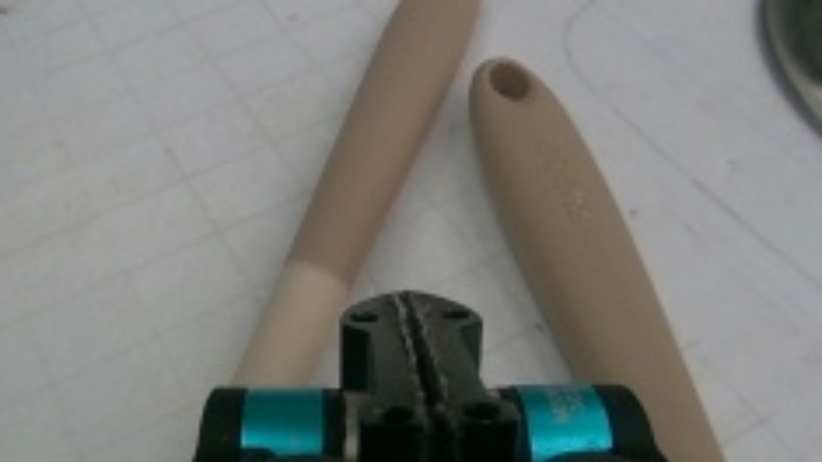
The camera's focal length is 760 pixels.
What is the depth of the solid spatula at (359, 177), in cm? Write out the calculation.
Physical size ≈ 1.8 cm
Endpoints: (325, 161), (398, 195)
Size in pixels = √((398 − 325)² + (195 − 161)²) = 81 px
Distance = focal length × physical size / size in pixels = 760 × 1.8 / 81 = 16.9 cm
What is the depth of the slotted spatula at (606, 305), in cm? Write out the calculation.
Physical size ≈ 2.0 cm
Endpoints: (553, 331), (651, 284)
Size in pixels = √((651 − 553)² + (331 − 284)²) = 109 px
Distance = focal length × physical size / size in pixels = 760 × 2.0 / 109 = 13.9 cm
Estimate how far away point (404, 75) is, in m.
0.182
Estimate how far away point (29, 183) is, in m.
0.191
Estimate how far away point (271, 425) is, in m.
0.081
